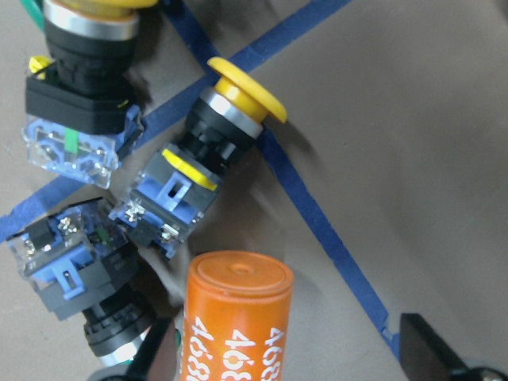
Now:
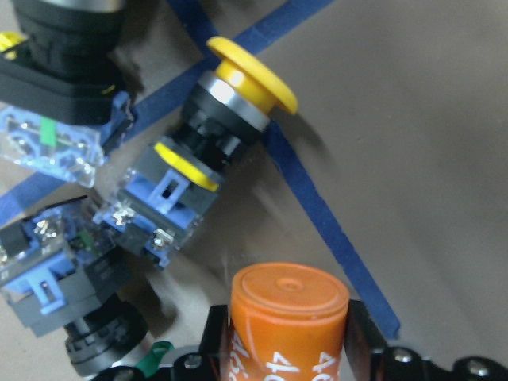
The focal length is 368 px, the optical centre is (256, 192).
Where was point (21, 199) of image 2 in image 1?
[45, 200]
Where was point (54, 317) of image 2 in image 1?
[74, 303]
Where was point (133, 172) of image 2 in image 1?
[143, 175]
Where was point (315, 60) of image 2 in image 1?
[304, 75]
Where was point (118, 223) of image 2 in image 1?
[130, 219]
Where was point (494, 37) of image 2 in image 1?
[466, 51]
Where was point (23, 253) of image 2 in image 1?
[48, 246]
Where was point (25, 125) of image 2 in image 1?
[51, 135]
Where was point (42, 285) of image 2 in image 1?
[64, 274]
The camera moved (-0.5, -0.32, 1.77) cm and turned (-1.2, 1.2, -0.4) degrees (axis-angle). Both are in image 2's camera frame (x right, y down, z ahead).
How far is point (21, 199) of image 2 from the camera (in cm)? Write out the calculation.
Match in image 1: (45, 200)
Lens distortion: small
Without the rotation = (45, 200) rotated by (1.2, -1.2, 0.4) degrees = (35, 191)
Shift in x = 35 − 21 = 14 px
Pixels from centre = 35 − 256 = -221 px
Depth = (focal length × move right − pixels from centre × move ahead) / shift = (368 × (-0.5) − (-221) × 1.77) / 14 = (-184 − (-391.17)) / 14 = 207.17 / 14 = 14.8 cm
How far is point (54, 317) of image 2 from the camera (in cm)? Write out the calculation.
Match in image 1: (74, 303)
Lens distortion: small
Without the rotation = (74, 303) rotated by (1.2, -1.2, 0.4) degrees = (65, 294)
Shift in y = 294 − 317 = -23 px
Pixels from centre = 294 − 192 = 102 px
Depth = (focal length × move down − pixels from centre × move ahead) / shift = (368 × (-0.32) − 102 × 1.77) / (-23) = (-117.76 − 180.54) / (-23) = -298.3 / (-23) = 13.0 cm
